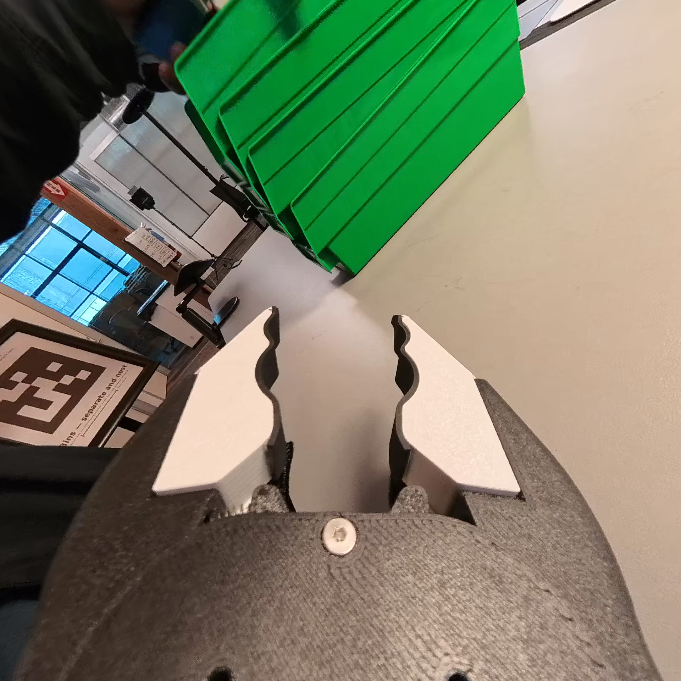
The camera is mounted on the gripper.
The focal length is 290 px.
<question>Which one's nearer, pixel x=120, y=23 or pixel x=8, y=671?</question>
<answer>Pixel x=8, y=671.</answer>
<question>Pixel x=204, y=398 and pixel x=214, y=145: which is further from the camera?</question>
<answer>Pixel x=214, y=145.</answer>
<question>Please compute the straight-line distance between pixel x=652, y=502 and pixel x=106, y=188.</question>
<answer>Approx. 671.7 centimetres.</answer>
<question>How far does pixel x=204, y=398 sit from pixel x=214, y=145?</question>
<answer>Approx. 25.8 centimetres.</answer>
<question>what depth is pixel x=106, y=188 at</question>
<answer>Approx. 479.4 centimetres.</answer>
<question>For this image, determine the depth of pixel x=652, y=502.</question>
<answer>Approx. 9.6 centimetres.</answer>
